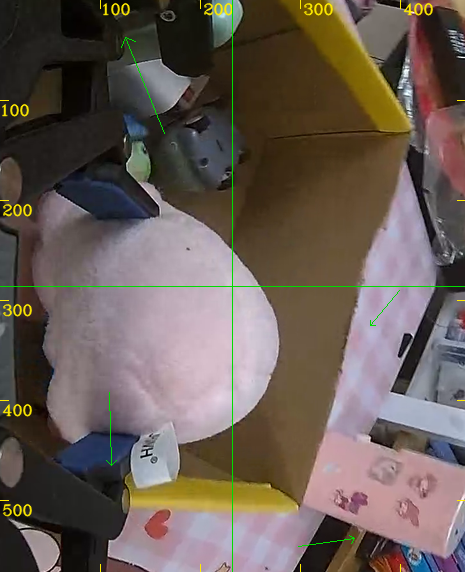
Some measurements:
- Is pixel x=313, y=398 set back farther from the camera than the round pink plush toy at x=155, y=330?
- yes
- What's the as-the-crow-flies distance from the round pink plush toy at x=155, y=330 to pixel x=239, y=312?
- roughly 1.0 inches
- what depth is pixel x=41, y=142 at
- Around 2.6 inches.
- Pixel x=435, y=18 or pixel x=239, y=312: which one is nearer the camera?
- It's pixel x=239, y=312.
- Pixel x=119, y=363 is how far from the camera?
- Pixel x=119, y=363 sits about 4.7 inches away.
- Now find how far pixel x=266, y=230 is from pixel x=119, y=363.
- I get 8.6 inches.
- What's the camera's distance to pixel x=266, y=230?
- Pixel x=266, y=230 sits about 12.8 inches away.
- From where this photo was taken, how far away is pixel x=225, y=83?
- 12.1 inches from the camera.
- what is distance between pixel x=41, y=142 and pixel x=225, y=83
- 10.6 inches or so.
